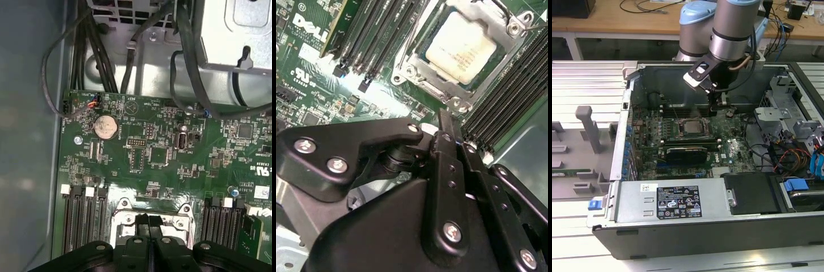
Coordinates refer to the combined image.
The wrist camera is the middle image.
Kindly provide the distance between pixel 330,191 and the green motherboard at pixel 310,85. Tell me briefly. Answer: About 151 mm.
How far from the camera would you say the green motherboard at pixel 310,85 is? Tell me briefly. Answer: Close to 192 mm.
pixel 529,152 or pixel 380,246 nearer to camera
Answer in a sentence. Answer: Pixel 380,246 is the nearer one.
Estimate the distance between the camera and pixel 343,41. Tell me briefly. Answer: Looks like 169 mm.
